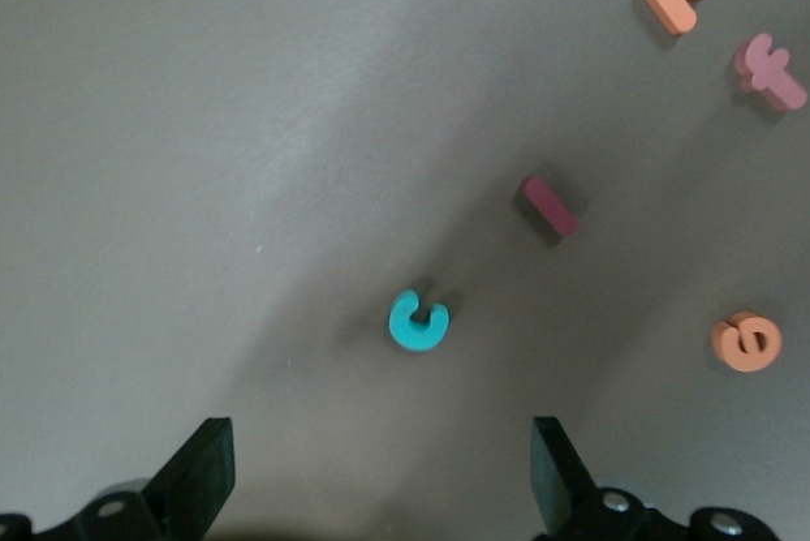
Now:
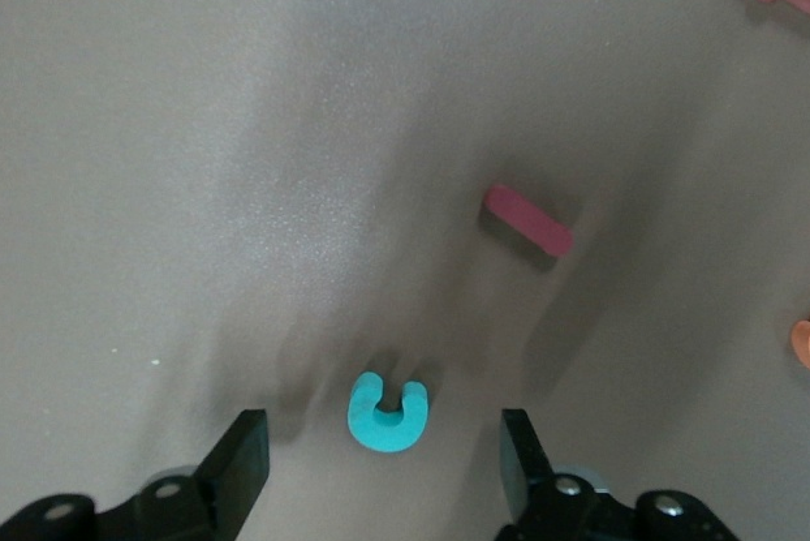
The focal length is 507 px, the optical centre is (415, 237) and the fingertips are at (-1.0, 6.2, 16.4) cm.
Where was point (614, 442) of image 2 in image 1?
[572, 383]
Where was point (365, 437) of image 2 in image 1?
[399, 335]
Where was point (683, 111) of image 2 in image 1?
[673, 154]
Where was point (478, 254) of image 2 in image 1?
[508, 223]
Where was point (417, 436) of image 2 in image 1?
[436, 342]
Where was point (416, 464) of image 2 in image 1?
[433, 362]
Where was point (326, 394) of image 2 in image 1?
[377, 298]
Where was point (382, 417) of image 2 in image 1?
[414, 324]
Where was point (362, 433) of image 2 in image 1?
[398, 332]
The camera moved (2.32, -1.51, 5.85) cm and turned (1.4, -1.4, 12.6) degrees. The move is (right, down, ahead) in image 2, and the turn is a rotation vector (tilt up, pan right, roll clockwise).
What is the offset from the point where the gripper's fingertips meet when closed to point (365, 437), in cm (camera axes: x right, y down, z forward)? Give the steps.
Same point in image 1: (399, 335)
Lens distortion: small
Corrected for the turn = (399, 335) rotated by (-1.4, 1.4, -12.6) degrees = (434, 348)
Parallax in y = 348 - 437 = -89 px
Pixels from centre = 348 - 237 = 111 px
Depth = (focal length * move down - pixels from centre * move ahead) / parallax = (507 * (-1.51) - 111 * 5.85) / (-89) = (-765.57 - 649.35) / (-89) = -1414.92 / (-89) = 15.9 cm
Right of the camera = (x - centre x) * depth / focal length = (365 - 415) * 15.9 / 507 = -1.6 cm
Down from the camera = (y - centre y) * depth / focal length = (437 - 237) * 15.9 / 507 = 6.3 cm
Offset = (right, down, depth) - fingertips = (-1.6, 6.3, 15.9) - (-1.0, 6.2, 16.4) = (-0.6, 0.1, -0.5) cm
Is that point where the fingertips would close? yes
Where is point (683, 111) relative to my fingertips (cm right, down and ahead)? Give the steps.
Same point in image 1: (673, 154)
Lens distortion: small
Corrected for the turn = (673, 154) rotated by (-1.4, 1.4, -12.6) degrees = (664, 110)
Parallax in x = 664 - 683 = -19 px
Pixels from centre = 664 - 415 = 249 px
Depth = (focal length * move right - pixels from centre * move ahead) / parallax = (507 * 2.32 - 249 * 5.85) / (-19) = (1176.24 - 1456.65) / (-19) = -280.41 / (-19) = 14.8 cm
Right of the camera = (x - centre x) * depth / focal length = (683 - 415) * 14.8 / 507 = 7.8 cm
Down from the camera = (y - centre y) * depth / focal length = (111 - 237) * 14.8 / 507 = -3.7 cm
Offset = (right, down, depth) - fingertips = (7.8, -3.7, 14.8) - (-1.0, 6.2, 16.4) = (8.8, -9.9, -1.6) cm
Is that point where the fingertips would close? no
